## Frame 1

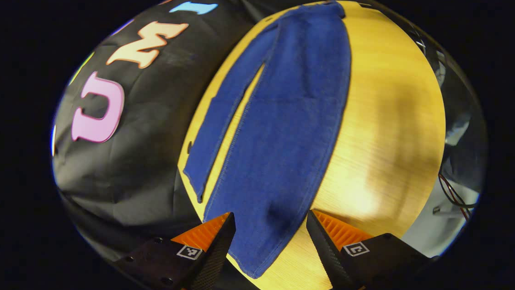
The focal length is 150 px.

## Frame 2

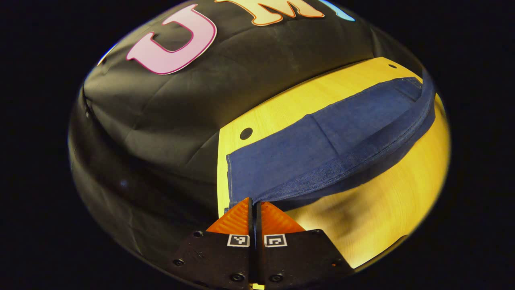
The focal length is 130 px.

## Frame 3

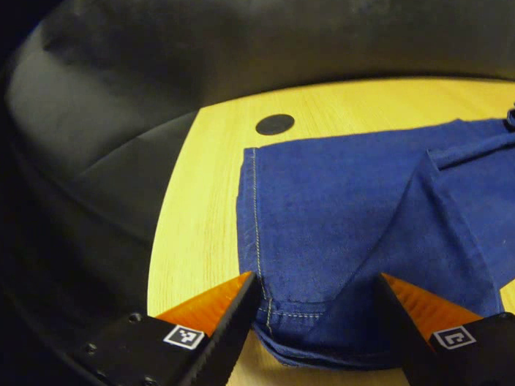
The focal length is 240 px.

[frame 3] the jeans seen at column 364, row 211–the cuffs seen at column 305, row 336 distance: 123 mm.
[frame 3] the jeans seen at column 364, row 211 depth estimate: 180 mm.
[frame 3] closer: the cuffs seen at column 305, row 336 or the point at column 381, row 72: The cuffs seen at column 305, row 336.
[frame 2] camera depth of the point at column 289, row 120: 386 mm.
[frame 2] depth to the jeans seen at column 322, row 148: 268 mm.
